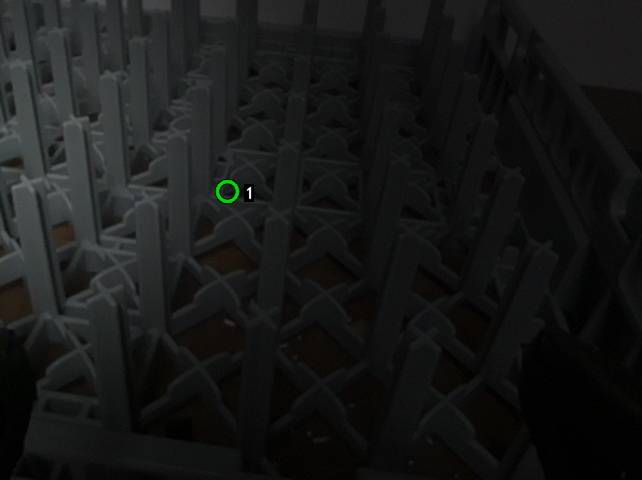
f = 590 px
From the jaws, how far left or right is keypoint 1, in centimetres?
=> Left 2.7 centimetres
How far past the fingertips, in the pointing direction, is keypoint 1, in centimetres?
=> About 25.5 centimetres
